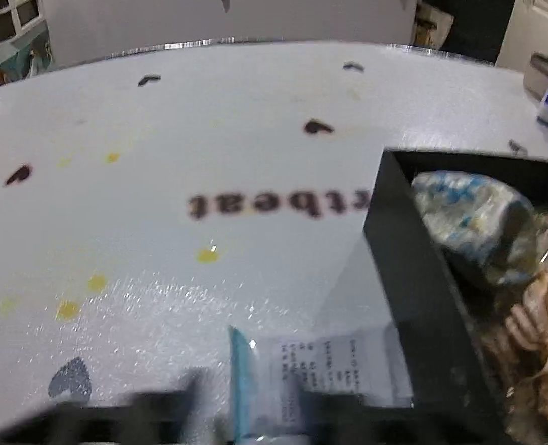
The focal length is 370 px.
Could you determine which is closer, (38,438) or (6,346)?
(38,438)

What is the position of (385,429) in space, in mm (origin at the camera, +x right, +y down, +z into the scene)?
(26, 45, 72)

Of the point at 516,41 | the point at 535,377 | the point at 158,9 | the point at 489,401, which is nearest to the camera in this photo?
the point at 489,401

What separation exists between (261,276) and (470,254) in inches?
4.93

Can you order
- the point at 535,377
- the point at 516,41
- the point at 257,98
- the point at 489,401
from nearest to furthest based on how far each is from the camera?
the point at 489,401 → the point at 535,377 → the point at 257,98 → the point at 516,41

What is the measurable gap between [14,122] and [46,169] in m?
0.16

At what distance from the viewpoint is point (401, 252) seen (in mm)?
198

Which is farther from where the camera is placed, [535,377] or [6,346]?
[6,346]

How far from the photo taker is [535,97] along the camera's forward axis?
0.48 meters

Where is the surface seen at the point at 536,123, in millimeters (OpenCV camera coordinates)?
(364, -153, 416)

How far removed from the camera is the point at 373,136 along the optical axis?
34.6 cm

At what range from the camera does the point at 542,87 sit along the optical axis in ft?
1.52

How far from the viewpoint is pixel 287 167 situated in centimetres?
30.8

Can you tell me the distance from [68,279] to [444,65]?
577 millimetres

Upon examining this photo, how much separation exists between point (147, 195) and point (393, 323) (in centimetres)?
20.3

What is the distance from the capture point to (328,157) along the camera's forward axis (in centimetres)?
31.9

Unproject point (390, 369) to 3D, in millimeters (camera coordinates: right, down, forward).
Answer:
(67, 80, 190)

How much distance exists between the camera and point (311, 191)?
0.29 m

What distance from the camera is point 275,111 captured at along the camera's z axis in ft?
1.22

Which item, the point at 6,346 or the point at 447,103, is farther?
the point at 447,103

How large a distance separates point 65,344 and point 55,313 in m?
0.03

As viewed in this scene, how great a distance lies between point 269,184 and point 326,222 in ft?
0.19

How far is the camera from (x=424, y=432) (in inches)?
2.60
